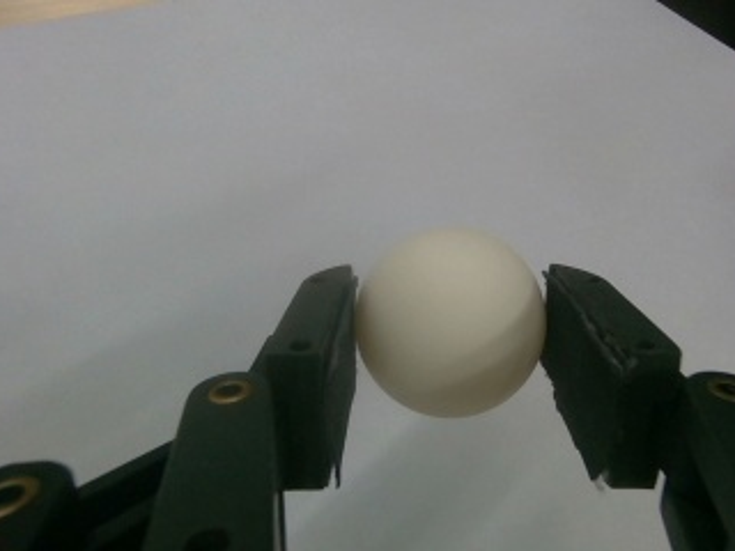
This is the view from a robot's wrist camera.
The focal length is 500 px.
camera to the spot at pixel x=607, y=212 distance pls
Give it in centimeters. 27 cm
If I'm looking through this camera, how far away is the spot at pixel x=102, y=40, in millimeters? 288 mm
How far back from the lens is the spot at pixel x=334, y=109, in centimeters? 28 cm
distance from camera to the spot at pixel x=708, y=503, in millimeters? 60 mm
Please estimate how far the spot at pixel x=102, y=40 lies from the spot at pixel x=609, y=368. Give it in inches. 13 in
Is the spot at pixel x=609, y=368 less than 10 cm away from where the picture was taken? yes
